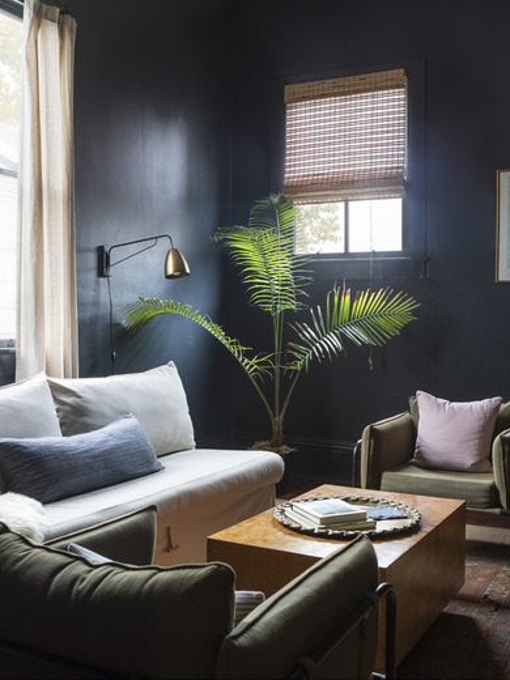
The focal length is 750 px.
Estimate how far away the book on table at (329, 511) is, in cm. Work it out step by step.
Opposite edges: (291, 511), (363, 506)
Physical size ≈ 27.0 cm
Size in pixels = √((363 − 291)² + (511 − 506)²) = 72 px
Depth = focal length × physical size / size in pixels = 750 × 27.0 / 72 = 281.2 cm
